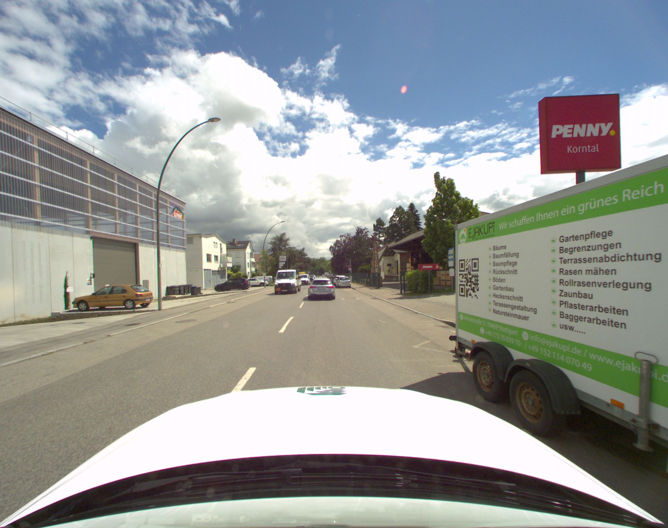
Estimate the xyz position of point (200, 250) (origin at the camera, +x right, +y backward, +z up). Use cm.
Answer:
(-2307, -4985, 224)

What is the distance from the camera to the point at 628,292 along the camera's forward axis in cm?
229

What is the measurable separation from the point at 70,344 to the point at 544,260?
34.5 feet

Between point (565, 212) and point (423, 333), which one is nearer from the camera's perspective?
point (565, 212)

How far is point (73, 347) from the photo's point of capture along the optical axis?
7.17 meters

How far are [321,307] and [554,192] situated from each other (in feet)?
39.8

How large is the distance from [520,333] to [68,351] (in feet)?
30.7

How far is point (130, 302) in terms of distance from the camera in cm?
1583

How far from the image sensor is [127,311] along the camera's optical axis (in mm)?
15196

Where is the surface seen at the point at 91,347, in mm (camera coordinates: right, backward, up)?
(-6206, -7166, -2098)

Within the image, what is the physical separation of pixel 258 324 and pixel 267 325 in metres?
0.69

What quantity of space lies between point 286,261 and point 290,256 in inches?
69.9

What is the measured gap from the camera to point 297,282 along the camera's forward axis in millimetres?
29205

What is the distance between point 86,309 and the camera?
1555cm

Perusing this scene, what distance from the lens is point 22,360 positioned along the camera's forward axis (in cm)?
598

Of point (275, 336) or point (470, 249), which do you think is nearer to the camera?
point (470, 249)

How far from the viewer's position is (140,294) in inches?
637

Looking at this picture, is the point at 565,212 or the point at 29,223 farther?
the point at 29,223

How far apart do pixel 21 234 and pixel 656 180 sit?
2666cm

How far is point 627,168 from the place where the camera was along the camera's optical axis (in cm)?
229

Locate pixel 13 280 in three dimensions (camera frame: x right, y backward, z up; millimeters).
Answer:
(-19421, -16805, -954)

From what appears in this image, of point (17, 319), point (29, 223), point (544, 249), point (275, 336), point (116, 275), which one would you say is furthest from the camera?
point (116, 275)

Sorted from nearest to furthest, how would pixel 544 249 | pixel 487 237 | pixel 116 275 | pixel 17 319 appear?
pixel 544 249, pixel 487 237, pixel 17 319, pixel 116 275
